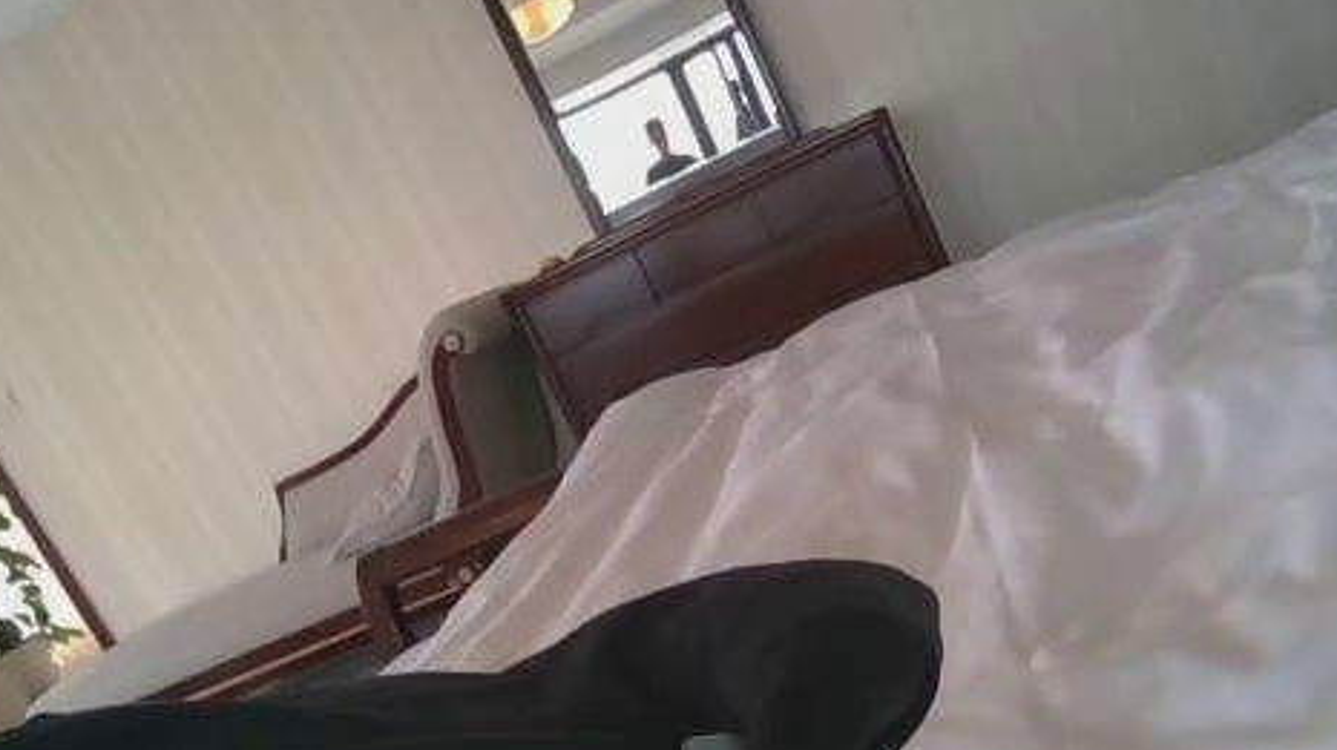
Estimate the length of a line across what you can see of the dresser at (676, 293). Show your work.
True size ≈ 113.3 cm
Edge pixels: (537, 359), (914, 182)
Size in pixels = √((914 - 537)² + (359 - 182)²) = 416 px
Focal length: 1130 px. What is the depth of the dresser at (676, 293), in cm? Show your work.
Distance = focal length · true size / size in pixels = 1130 · 113.3 / 416 = 307.8 cm
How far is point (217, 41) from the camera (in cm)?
346.5
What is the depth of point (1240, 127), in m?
3.25
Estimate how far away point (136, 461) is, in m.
3.90
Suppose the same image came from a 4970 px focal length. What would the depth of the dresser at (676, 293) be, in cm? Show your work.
Distance = focal length · true size / size in pixels = 4970 · 113.3 / 416 = 1353.6 cm
